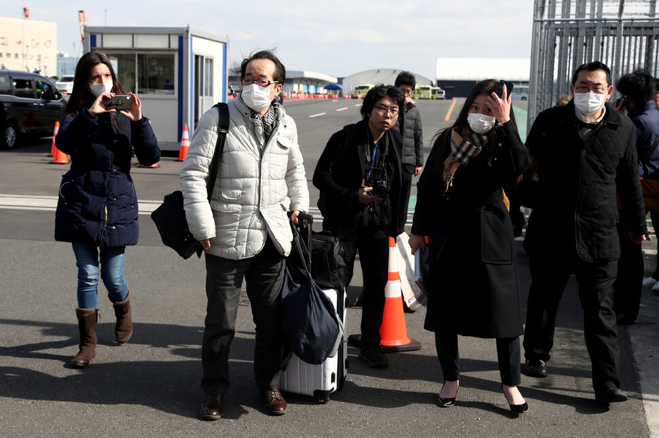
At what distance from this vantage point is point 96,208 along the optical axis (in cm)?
448

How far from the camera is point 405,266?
6.07 metres

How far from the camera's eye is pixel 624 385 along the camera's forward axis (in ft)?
14.5

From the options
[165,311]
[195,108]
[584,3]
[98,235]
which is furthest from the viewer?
[195,108]

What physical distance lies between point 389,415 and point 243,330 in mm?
1677

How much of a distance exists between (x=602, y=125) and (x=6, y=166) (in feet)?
42.8

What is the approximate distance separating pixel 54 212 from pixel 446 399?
7.32 metres

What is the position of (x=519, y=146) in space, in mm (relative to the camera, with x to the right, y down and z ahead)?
(973, -372, 3768)

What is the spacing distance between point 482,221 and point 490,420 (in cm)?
106

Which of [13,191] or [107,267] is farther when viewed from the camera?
[13,191]

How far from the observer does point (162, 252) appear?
25.3 ft

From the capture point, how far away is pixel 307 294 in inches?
152

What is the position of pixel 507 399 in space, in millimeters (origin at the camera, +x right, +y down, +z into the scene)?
(981, 998, 4059)

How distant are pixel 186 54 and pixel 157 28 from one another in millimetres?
912

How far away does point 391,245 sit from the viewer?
16.5ft

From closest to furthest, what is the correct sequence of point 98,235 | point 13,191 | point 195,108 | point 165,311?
point 98,235 → point 165,311 → point 13,191 → point 195,108

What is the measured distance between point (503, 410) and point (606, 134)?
1.66 metres

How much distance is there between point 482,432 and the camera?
12.3 feet

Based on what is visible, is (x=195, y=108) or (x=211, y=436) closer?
(x=211, y=436)

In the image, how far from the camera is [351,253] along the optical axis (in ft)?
15.4

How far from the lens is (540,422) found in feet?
12.8

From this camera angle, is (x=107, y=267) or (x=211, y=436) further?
(x=107, y=267)

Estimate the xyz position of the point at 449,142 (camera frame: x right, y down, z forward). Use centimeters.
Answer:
(66, -42, 406)
